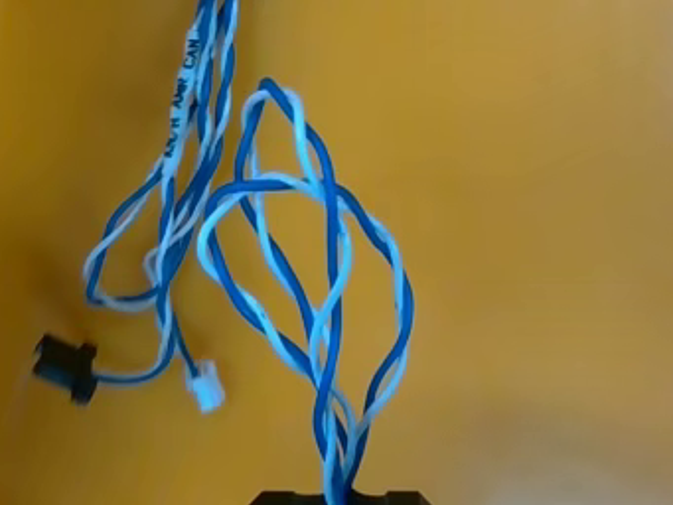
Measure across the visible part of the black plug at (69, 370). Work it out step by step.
Actual size ≈ 1.0 cm
Endpoints: (34, 363), (92, 375)
Size in pixels = √((92 - 34)² + (375 - 363)²) = 59 px
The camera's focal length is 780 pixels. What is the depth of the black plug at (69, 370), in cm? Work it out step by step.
Depth = focal length × actual size / size in pixels = 780 × 1.0 / 59 = 13.2 cm
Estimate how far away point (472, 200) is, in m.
0.14
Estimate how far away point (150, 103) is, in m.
0.13
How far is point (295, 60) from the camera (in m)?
0.13
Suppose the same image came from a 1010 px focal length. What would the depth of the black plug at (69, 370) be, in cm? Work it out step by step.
Depth = focal length × actual size / size in pixels = 1010 × 1.0 / 59 = 17.1 cm
